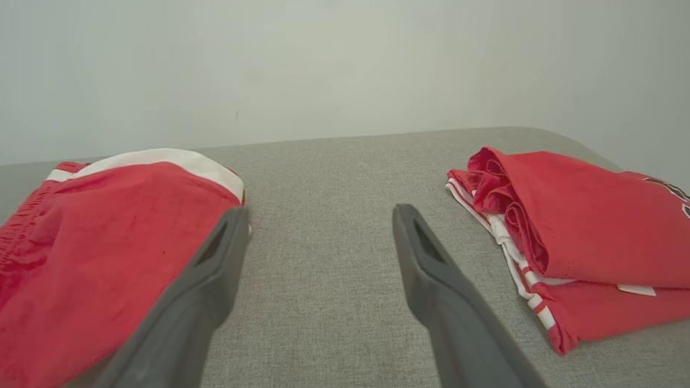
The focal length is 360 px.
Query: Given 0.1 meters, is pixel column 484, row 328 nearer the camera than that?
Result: yes
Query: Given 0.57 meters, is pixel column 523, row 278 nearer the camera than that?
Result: yes
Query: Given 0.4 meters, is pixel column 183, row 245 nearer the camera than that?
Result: yes
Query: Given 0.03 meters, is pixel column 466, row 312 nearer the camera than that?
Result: no
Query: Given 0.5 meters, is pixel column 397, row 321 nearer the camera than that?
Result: yes
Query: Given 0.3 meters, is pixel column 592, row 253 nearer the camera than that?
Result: yes
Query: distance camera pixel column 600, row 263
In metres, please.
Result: 0.218
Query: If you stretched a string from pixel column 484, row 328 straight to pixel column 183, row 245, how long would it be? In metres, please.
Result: 0.181
